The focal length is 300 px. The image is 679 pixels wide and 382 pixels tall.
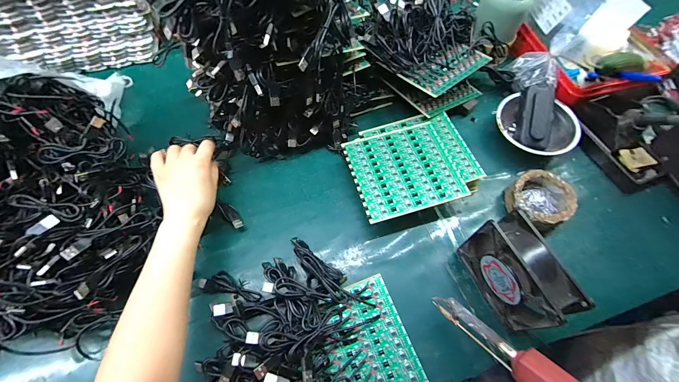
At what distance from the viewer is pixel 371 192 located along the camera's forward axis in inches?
17.50

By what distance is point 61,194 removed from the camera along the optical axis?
0.431 meters

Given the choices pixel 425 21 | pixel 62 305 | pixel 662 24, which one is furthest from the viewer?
pixel 662 24

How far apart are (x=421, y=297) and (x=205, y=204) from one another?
323 mm

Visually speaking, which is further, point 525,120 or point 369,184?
point 525,120

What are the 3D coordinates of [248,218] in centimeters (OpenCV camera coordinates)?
(-14.4, 4.4, 47.7)

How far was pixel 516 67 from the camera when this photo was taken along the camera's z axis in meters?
0.553

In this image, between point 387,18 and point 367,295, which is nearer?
point 367,295

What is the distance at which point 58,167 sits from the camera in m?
0.413

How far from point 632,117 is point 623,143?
0.134 feet

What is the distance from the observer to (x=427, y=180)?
0.454 meters

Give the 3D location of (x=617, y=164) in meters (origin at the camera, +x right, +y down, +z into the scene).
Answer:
(0.455, -0.044, 0.494)

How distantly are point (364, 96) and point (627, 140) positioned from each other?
0.432m

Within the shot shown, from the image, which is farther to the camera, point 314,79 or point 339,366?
point 314,79

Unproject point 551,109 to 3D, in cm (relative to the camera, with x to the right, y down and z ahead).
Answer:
(35.4, -13.6, 50.4)

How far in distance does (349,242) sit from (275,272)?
117 millimetres

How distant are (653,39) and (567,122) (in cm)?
27.6

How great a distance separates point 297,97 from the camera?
479mm

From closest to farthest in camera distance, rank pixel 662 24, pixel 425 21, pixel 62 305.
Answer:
pixel 62 305
pixel 425 21
pixel 662 24

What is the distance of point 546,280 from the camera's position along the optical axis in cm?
31.5

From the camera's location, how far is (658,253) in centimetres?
45.6

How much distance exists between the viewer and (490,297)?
0.411 meters

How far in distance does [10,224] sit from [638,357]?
45.03 inches
